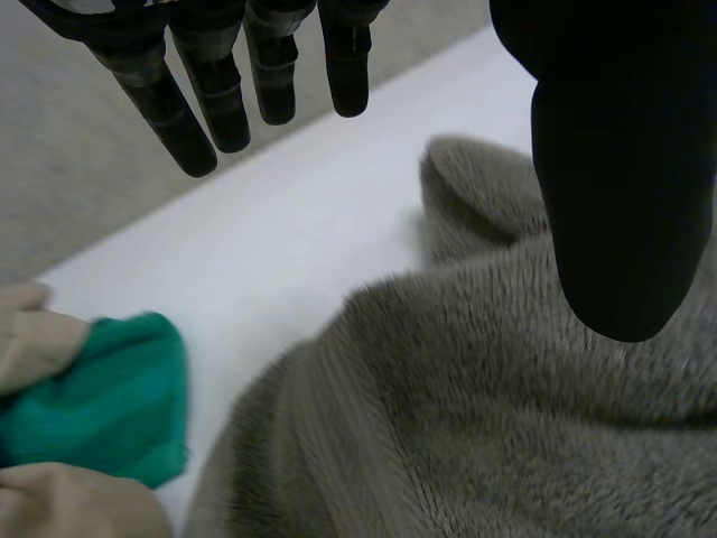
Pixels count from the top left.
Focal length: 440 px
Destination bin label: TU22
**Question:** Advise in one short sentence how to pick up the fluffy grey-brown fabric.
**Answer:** Pinch a raised fold gently but firmly and lift it slowly so that it doesn't slip or snag.

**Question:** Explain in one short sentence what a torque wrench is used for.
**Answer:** A torque wrench is used to tighten a bolt or nut to a specific torque.

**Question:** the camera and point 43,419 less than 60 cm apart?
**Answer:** yes

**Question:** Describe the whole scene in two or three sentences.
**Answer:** A fluffy grey-brown fabric lies bunched up on a white surface, filling much of the lower right. At the lower left are a green cloth and some beige material, both slightly blurred. Black gripper fingers reach in from the top, and a plain greyish area lies beyond the white surface.

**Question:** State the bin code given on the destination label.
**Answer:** Bin TU22

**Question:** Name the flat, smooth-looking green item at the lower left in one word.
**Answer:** Cloth

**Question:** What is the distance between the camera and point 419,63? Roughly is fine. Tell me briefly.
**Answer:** Estimated at 80 cm.

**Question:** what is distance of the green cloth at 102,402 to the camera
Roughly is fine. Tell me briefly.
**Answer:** The depth is 29 cm.

